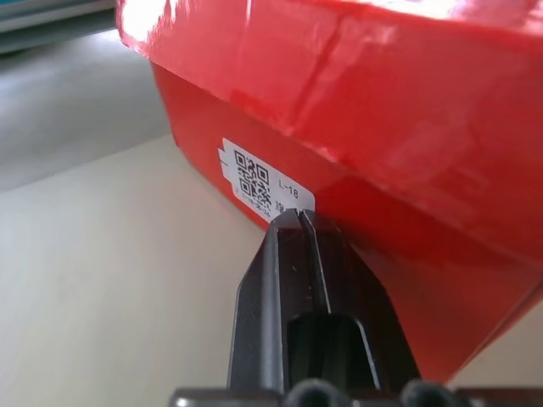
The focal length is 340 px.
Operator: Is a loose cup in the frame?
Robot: No.
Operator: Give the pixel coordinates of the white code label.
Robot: (254, 180)
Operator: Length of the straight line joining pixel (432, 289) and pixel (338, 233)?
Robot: The distance is about 2.6cm.
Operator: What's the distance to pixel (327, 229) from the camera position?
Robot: The depth is 7.6cm.
